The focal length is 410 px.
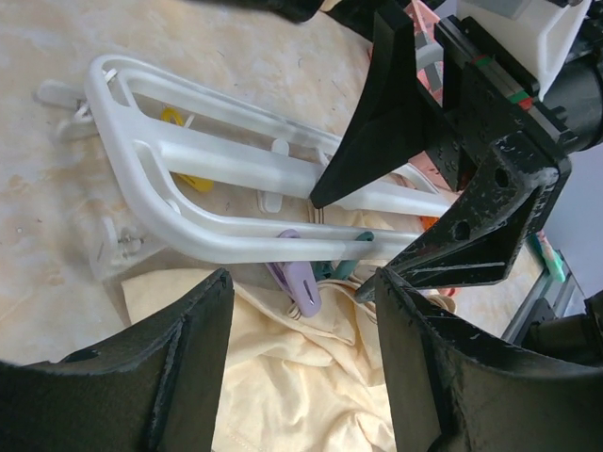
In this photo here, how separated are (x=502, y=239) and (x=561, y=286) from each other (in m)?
0.603

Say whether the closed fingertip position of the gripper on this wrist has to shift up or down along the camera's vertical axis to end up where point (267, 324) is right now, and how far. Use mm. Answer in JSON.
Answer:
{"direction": "down", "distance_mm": 43}

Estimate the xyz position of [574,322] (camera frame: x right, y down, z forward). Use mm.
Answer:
(318, 113, 468)

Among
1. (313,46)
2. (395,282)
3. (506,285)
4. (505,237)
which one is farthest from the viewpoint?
(506,285)

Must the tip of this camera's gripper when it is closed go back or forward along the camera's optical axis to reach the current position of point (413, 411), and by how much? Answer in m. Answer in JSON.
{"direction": "back", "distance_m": 0.052}

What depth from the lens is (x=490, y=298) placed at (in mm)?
489

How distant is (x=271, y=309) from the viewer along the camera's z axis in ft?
0.839

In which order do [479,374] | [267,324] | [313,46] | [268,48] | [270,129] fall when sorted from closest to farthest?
1. [479,374]
2. [267,324]
3. [270,129]
4. [268,48]
5. [313,46]

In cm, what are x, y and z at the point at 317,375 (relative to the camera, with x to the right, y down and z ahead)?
(1.0, 9.7, 26.5)

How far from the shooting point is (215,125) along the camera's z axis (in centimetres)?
28.6

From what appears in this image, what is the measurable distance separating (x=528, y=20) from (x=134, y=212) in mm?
153

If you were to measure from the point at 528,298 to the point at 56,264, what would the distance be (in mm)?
576

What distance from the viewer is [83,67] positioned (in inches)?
9.78

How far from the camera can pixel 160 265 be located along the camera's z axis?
0.759 feet

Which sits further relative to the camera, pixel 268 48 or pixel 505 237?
pixel 268 48

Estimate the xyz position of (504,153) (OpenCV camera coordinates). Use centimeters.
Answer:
(7.1, -2.5, 14.0)

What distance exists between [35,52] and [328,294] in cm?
22.9

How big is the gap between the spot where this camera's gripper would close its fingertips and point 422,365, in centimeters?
6.6

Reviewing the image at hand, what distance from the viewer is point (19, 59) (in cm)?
22.4

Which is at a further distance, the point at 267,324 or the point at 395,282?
the point at 267,324

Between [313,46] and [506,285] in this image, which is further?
[506,285]

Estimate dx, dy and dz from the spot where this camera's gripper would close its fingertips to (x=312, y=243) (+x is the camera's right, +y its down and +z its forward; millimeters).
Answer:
(4, -11, 45)

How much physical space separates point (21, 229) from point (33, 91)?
0.082 meters

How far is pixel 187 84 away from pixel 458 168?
0.512 feet

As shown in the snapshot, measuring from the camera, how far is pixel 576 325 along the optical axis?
1.524 ft

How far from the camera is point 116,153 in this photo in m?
0.152

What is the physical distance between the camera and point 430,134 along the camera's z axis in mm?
235
